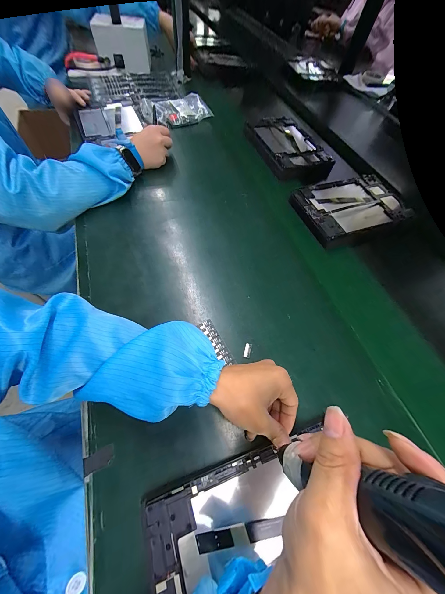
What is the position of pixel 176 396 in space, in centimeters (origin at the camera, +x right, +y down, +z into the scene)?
(-4.2, 9.3, 19.4)

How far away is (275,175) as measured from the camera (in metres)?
0.483

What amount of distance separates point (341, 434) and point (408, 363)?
29.9cm

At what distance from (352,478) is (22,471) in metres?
0.286

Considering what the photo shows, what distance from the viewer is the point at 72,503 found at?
24.9 centimetres

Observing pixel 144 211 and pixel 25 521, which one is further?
pixel 144 211

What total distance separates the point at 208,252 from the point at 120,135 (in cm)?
31.4

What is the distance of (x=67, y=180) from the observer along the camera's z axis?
1.213 feet

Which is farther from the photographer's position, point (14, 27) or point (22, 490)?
point (14, 27)

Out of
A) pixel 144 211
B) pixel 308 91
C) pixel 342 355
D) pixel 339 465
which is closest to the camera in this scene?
pixel 339 465

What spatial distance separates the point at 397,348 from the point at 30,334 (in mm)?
487

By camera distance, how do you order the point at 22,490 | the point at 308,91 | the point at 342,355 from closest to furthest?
the point at 22,490 < the point at 342,355 < the point at 308,91

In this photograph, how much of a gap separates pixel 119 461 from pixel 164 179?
525 millimetres

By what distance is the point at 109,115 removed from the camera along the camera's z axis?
1.749 feet

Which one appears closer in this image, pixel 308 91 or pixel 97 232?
pixel 97 232

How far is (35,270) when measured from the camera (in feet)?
1.918

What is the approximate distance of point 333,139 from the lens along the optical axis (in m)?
1.059

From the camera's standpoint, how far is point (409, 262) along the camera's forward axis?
0.989 m

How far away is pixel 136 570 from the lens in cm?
19.2

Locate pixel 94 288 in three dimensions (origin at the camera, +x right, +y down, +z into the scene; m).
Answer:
(-0.212, -0.014, 0.345)

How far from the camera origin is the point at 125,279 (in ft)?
1.124

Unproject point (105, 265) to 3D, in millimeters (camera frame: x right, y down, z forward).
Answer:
(-197, -54, 353)

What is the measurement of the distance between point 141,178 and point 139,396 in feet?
1.493
